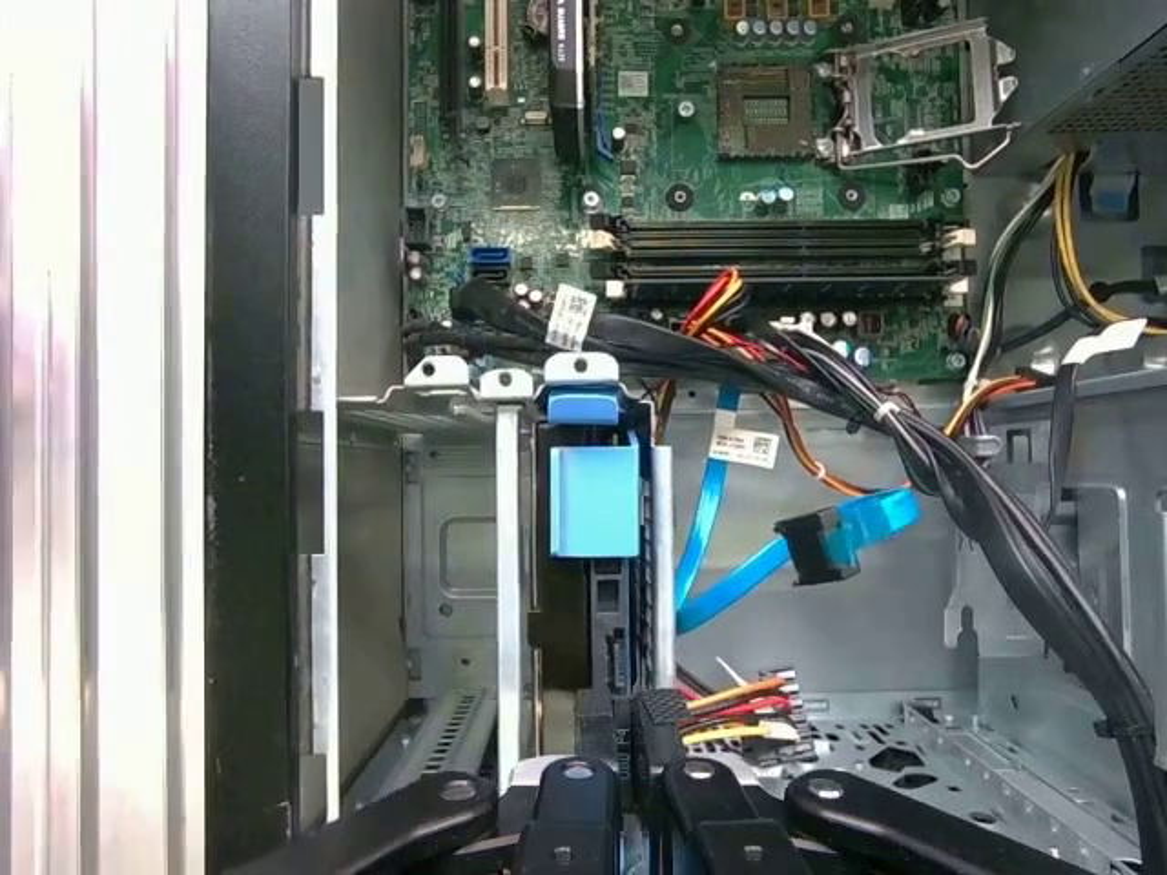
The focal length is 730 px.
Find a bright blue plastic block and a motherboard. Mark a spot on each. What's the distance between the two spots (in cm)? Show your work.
Bright blue plastic block: at (593, 478), depth ≈ 17.2 cm
Motherboard: at (622, 150), depth ≈ 31.5 cm
Offset across the image ≈ 13.8 cm
Depth offset = 31.5 - 17.2 = 14.3 cm
Total distance = √(offset across the image² + depth offset²) = √(13.8² + 14.3²) = 19.9 cm
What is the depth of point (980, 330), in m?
0.309
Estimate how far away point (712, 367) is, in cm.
24.6
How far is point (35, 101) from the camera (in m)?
0.335
